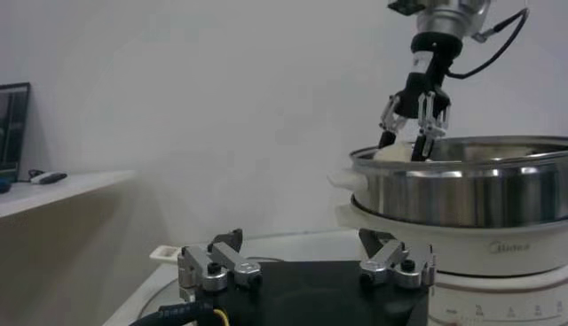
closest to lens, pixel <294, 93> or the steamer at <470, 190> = the steamer at <470, 190>
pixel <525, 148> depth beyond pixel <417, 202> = 0.113 m
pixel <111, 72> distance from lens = 0.681 m
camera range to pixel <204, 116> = 0.697 m
